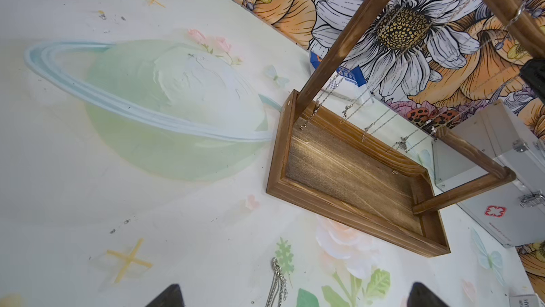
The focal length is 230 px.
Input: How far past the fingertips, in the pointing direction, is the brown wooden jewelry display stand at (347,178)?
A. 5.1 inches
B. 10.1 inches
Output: B
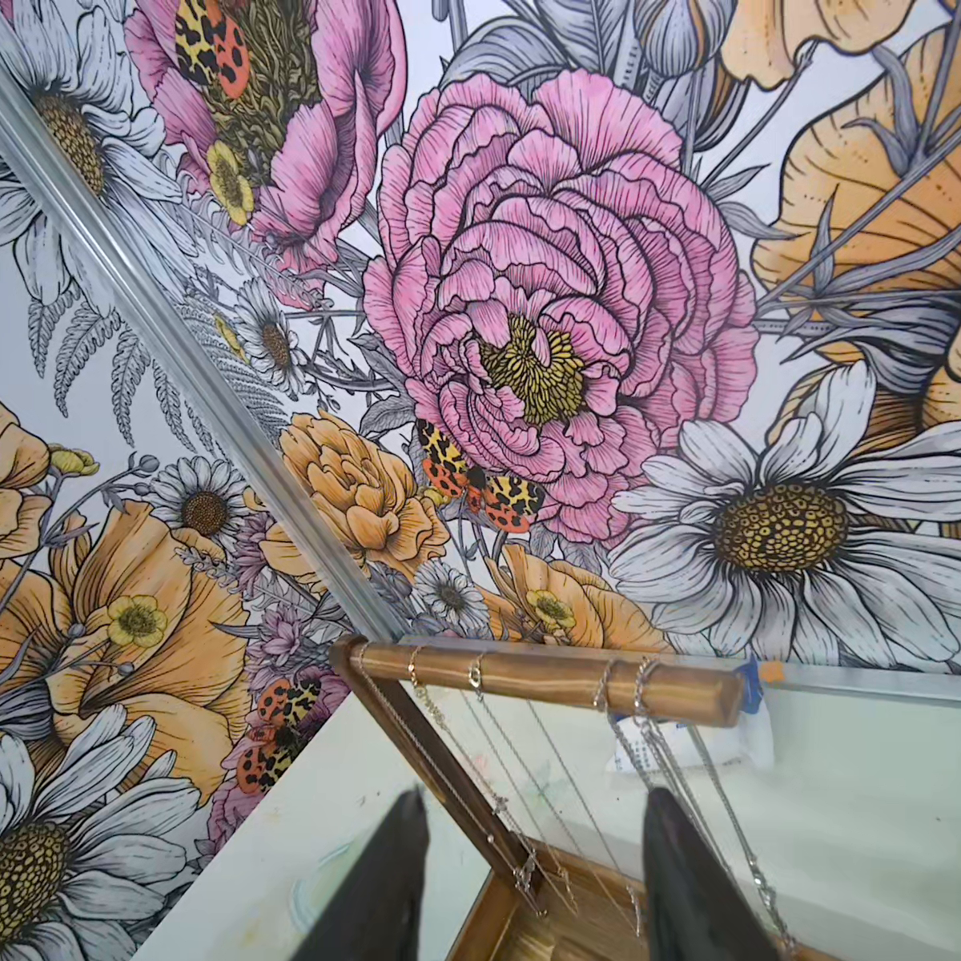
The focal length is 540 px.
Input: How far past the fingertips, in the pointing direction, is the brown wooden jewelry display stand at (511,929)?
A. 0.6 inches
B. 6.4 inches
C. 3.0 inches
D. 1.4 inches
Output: B
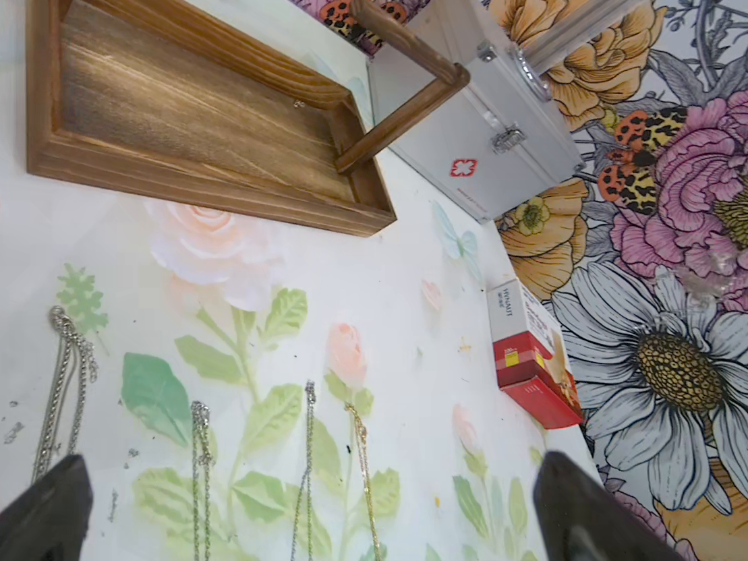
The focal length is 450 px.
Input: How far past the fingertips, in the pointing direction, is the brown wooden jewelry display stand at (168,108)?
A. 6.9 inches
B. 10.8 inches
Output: B
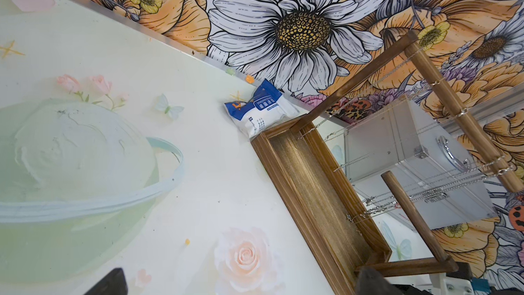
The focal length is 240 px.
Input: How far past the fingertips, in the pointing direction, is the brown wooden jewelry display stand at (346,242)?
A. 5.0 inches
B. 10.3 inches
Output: B
